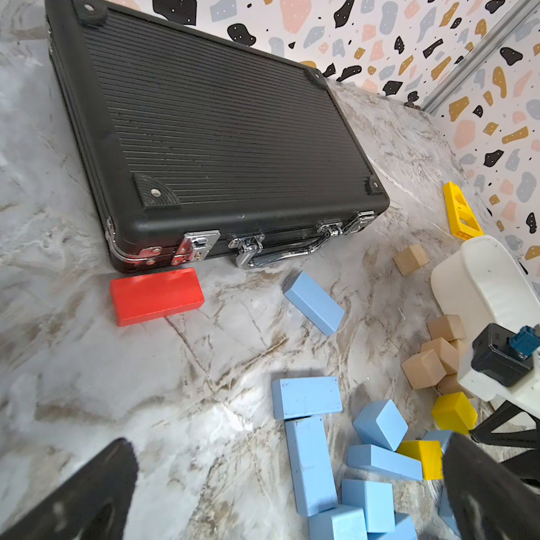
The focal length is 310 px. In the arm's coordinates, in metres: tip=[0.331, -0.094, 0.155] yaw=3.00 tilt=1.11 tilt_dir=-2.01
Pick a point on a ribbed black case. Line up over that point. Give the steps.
Ribbed black case: pixel (226, 161)
Where the gripper would land: (177, 467)
Gap right in the image ~ -0.015 m (measured parallel to the ground, though from here the point appears right of the landing spot)
Gap up in the image ~ 0.198 m
Image right, in the arm's axes = (cos(yaw), sin(yaw)) = (cos(3.00), sin(3.00)) = (-0.990, 0.141)
Image up, in the arm's axes = (-sin(yaw), cos(yaw)) = (-0.141, -0.990)
Move = gap right * image right + gap up * image up = -0.015 * (-0.990, 0.141) + 0.198 * (-0.141, -0.990) = (-0.013, -0.198) m
Goal = tip + move = (0.331, -0.094) + (-0.013, -0.198) = (0.318, -0.292) m
Length of the move = sqrt((-0.013)**2 + (-0.198)**2) = 0.198 m
Lined up before moving (within 0.02 m)? 0.198 >= 0.02, so no
